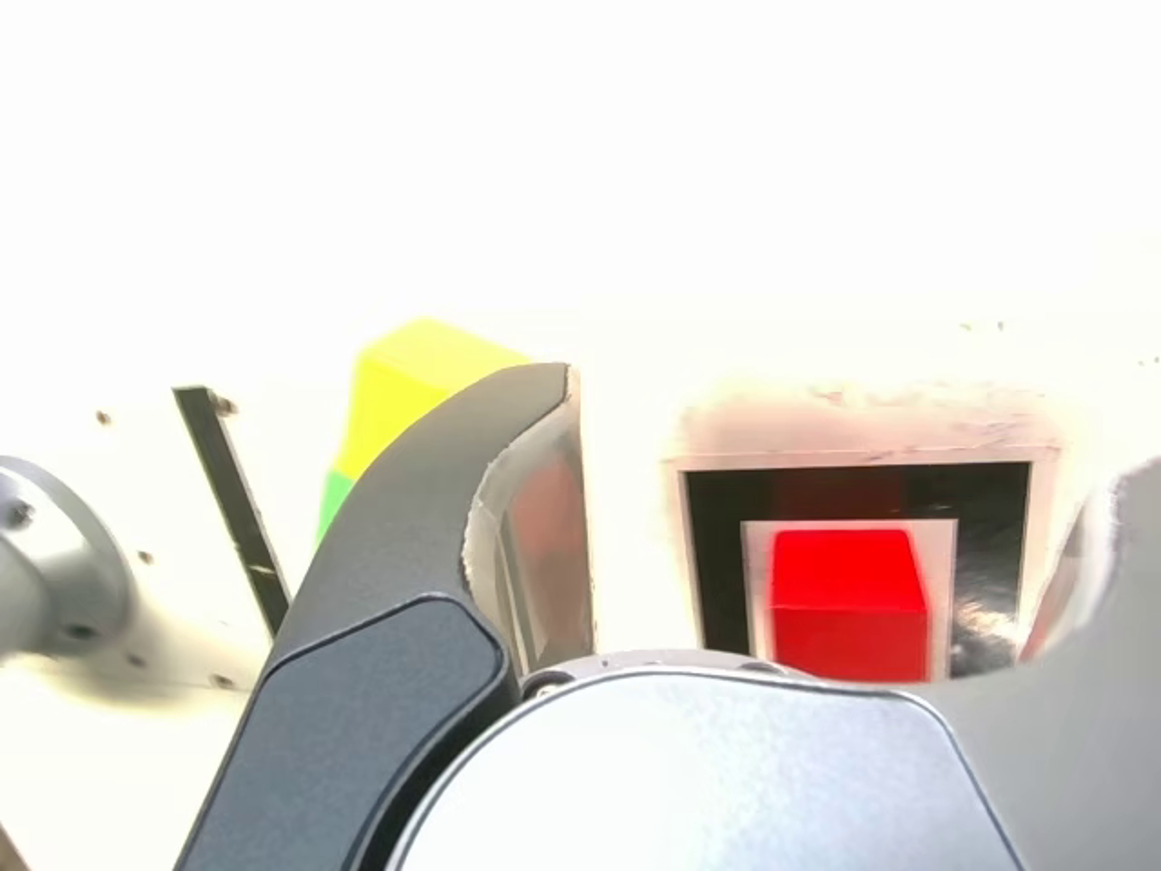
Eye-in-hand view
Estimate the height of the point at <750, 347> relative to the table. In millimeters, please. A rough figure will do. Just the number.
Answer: 0
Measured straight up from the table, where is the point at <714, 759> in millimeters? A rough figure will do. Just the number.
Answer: 161
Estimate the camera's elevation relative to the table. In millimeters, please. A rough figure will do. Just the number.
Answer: 202
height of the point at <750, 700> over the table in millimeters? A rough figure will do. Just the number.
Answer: 156
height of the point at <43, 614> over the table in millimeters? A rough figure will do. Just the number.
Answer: 25
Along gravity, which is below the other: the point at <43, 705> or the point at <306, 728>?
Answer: point at <43, 705>
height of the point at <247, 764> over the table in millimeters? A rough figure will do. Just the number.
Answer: 166
